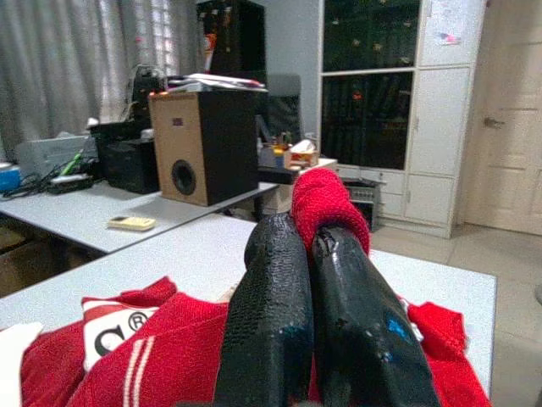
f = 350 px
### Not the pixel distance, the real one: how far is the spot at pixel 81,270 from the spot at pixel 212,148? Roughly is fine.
47 centimeters.

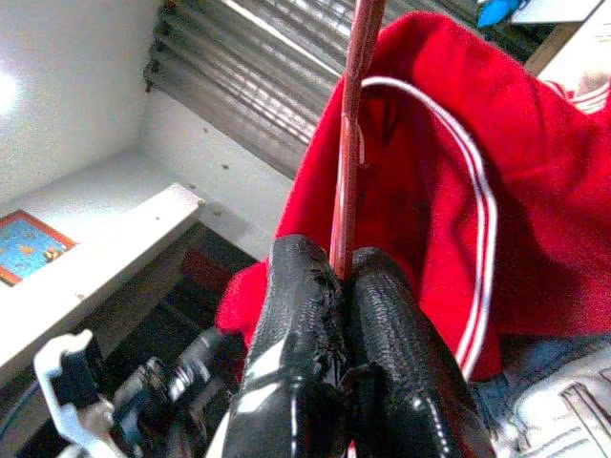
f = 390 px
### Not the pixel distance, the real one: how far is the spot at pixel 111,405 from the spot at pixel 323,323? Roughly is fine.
26 centimeters.

